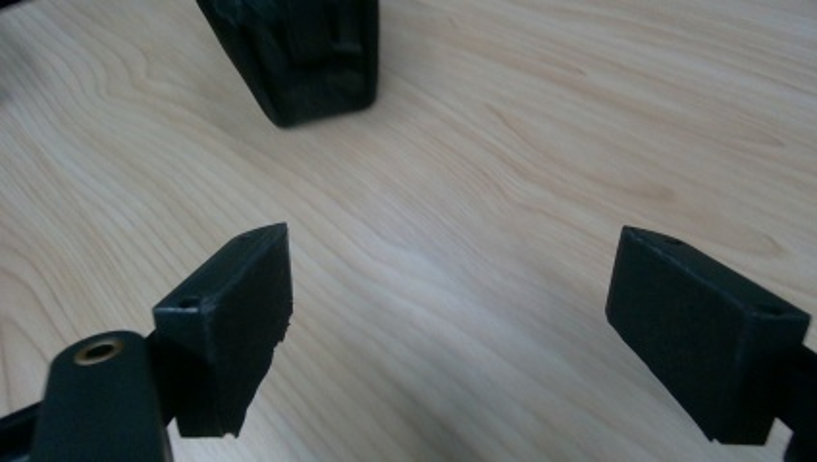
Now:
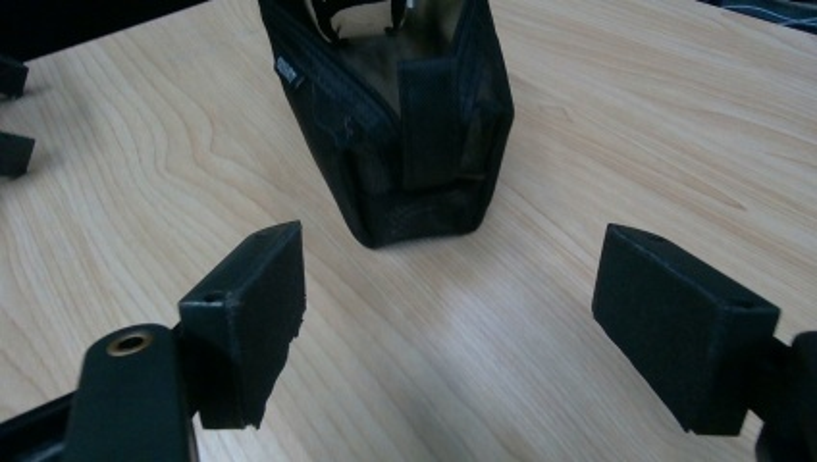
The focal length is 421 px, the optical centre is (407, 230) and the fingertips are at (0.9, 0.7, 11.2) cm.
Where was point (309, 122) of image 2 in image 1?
[212, 13]
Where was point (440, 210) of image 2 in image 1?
[334, 88]
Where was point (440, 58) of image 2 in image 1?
out of view
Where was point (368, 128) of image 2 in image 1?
[257, 8]
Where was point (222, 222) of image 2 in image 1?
[159, 125]
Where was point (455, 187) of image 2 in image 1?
[341, 62]
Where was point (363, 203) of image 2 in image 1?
[269, 83]
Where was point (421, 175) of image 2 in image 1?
[302, 43]
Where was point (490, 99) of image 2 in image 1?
out of view
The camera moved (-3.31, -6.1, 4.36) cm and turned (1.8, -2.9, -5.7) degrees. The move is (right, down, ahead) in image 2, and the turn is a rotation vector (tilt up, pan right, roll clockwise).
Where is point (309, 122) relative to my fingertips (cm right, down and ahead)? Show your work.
In image 1: (212, 13)
Lens distortion: small
With the camera's turn undone = (212, 13) rotated by (-1.8, 2.9, 5.7) degrees = (261, 17)
Shift in y = 17 - 122 = -105 px
Pixels from centre = 17 - 230 = -213 px
Depth = (focal length × move down - pixels from centre × move ahead) / shift = (421 × (-6.1) - (-213) × 4.36) / (-105) = (-2568.1 - (-928.68)) / (-105) = -1639.42 / (-105) = 15.6 cm
Right of the camera = (x - centre x) × depth / focal length = (309 - 407) × 15.6 / 421 = -3.6 cm
Down from the camera = (y - centre y) × depth / focal length = (122 - 230) × 15.6 / 421 = -4.0 cm
From the fingertips = (right, down, depth) - fingertips = (-3.6, -4.0, 15.6) - (0.9, 0.7, 11.2) = (-4.5, -4.7, 4.4) cm
Would the fingertips close on that exact spot? no
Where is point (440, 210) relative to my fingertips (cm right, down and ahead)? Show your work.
In image 1: (334, 88)
Lens distortion: small
With the camera's turn undone = (334, 88) rotated by (-1.8, 2.9, 5.7) degrees = (370, 98)
Shift in y = 98 - 210 = -112 px
Pixels from centre = 98 - 230 = -132 px
Depth = (focal length × move down - pixels from centre × move ahead) / shift = (421 × (-6.1) - (-132) × 4.36) / (-112) = (-2568.1 - (-575.52)) / (-112) = -1992.58 / (-112) = 17.8 cm
Right of the camera = (x - centre x) × depth / focal length = (440 - 407) × 17.8 / 421 = 1.4 cm
Down from the camera = (y - centre y) × depth / focal length = (210 - 230) × 17.8 / 421 = -0.8 cm
From the fingertips = (right, down, depth) - fingertips = (1.4, -0.8, 17.8) - (0.9, 0.7, 11.2) = (0.5, -1.5, 6.6) cm
Would the fingertips close on that exact spot? no
